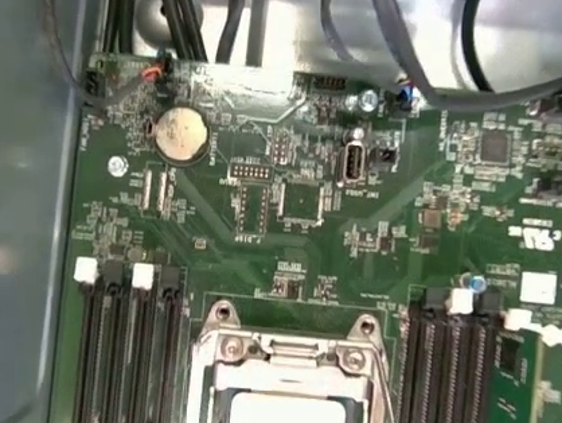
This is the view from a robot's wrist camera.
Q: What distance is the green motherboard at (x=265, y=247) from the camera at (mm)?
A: 207 mm.
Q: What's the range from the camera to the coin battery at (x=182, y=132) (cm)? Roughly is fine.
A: 20 cm.
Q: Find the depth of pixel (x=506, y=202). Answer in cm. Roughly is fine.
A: 22 cm.
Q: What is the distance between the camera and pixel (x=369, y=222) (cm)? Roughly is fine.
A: 21 cm.
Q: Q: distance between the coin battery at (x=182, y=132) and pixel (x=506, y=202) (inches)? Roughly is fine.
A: 5 in.
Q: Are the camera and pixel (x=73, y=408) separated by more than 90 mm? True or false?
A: True.
